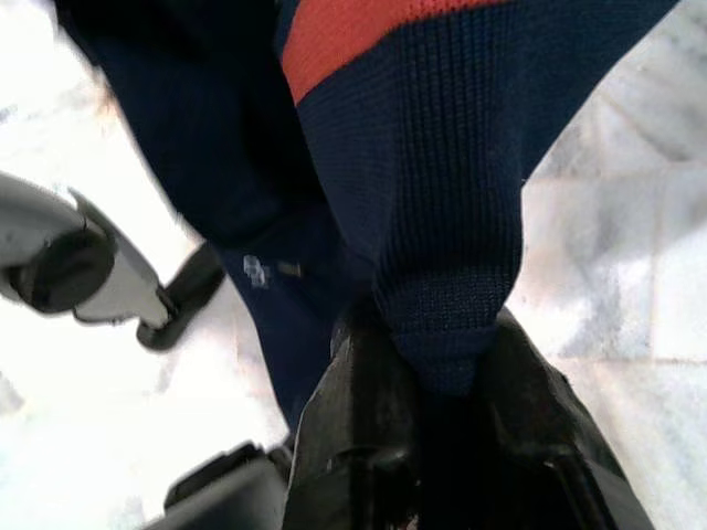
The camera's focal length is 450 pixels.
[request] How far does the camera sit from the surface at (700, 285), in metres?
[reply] The depth is 0.674 metres.
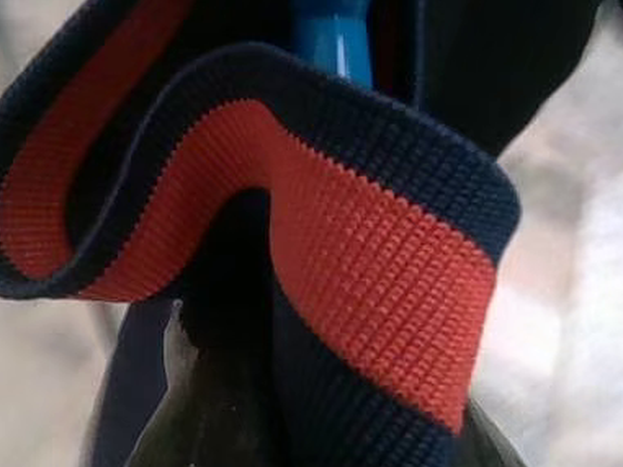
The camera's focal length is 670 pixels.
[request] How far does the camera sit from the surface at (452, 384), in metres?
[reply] The depth is 0.057 metres.
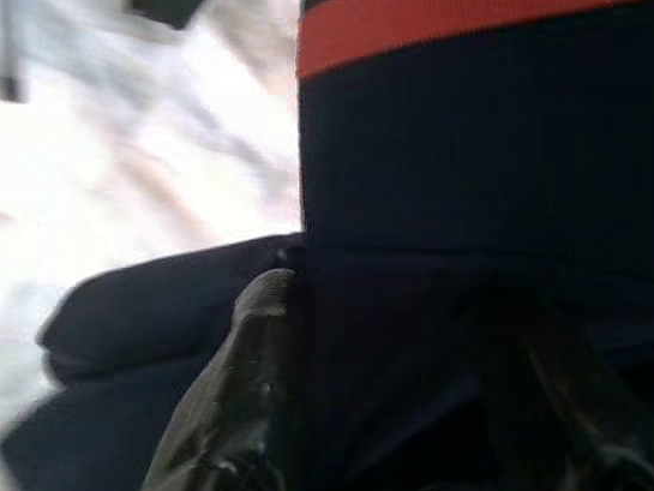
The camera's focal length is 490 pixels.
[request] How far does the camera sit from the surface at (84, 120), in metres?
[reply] The depth is 0.789 metres.
